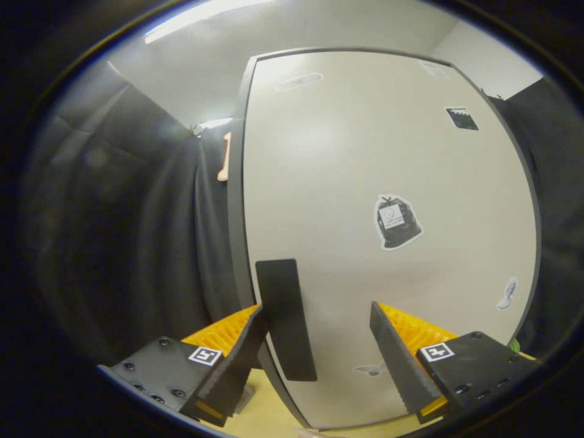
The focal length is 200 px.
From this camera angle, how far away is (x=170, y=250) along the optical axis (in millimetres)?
672

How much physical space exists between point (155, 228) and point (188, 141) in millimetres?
530

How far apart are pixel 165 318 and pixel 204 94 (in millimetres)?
1556

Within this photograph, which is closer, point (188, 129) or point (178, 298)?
point (178, 298)

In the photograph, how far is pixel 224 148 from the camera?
91.6cm

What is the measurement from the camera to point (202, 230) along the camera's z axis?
769 millimetres

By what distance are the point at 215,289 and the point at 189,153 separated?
0.728 m

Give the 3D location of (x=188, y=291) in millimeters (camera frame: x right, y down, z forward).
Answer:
(-425, 318, 668)

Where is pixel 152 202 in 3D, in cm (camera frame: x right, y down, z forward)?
(-54.5, -7.7, 63.4)

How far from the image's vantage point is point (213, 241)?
754 millimetres

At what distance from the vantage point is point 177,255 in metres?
0.693

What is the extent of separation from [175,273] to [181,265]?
0.047 metres

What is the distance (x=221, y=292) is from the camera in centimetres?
69.9

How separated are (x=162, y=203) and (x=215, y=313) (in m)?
0.543

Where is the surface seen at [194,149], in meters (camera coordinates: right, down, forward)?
(-0.515, -0.410, 0.890)

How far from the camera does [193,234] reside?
76.4cm

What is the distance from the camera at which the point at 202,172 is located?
86.4 centimetres

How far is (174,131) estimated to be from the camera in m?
0.755

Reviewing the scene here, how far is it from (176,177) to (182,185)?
55 millimetres
